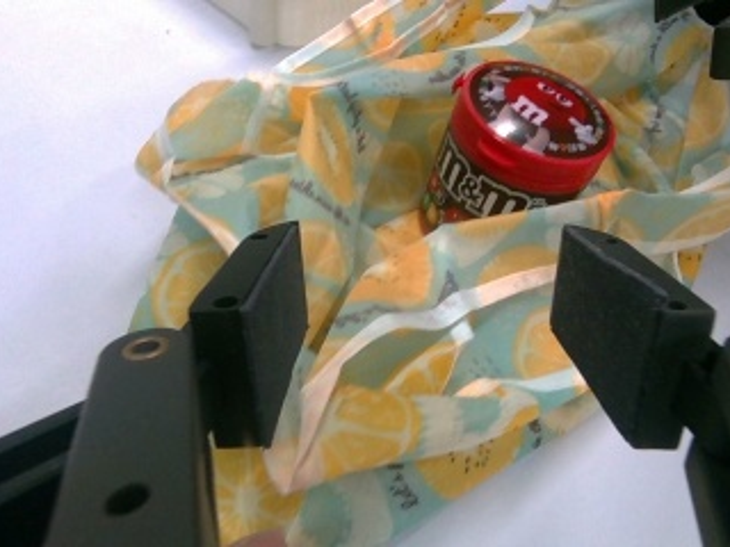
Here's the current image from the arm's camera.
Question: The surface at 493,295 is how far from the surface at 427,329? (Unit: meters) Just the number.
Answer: 0.043

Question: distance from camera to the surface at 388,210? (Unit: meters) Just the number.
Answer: 0.238

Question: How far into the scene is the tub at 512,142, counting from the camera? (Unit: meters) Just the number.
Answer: 0.176

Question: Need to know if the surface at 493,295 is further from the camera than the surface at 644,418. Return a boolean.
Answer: true

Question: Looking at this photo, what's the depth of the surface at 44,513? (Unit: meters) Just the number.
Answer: 0.065

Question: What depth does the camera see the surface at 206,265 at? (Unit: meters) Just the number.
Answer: 0.184

